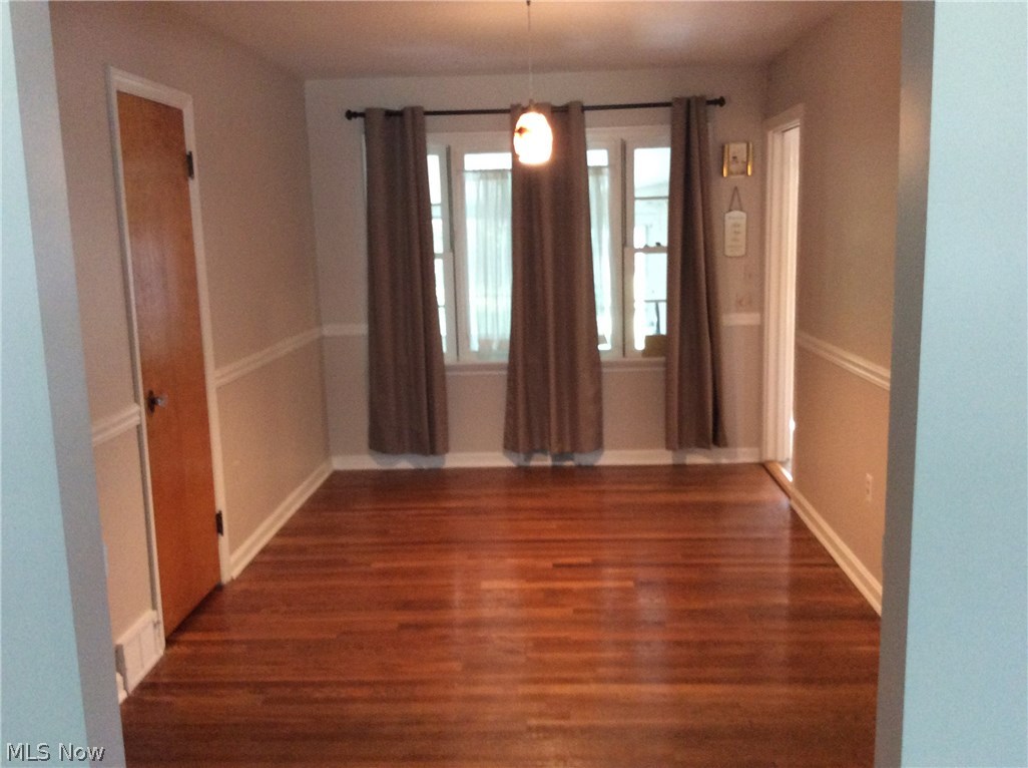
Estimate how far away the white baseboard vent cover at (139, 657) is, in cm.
336.6
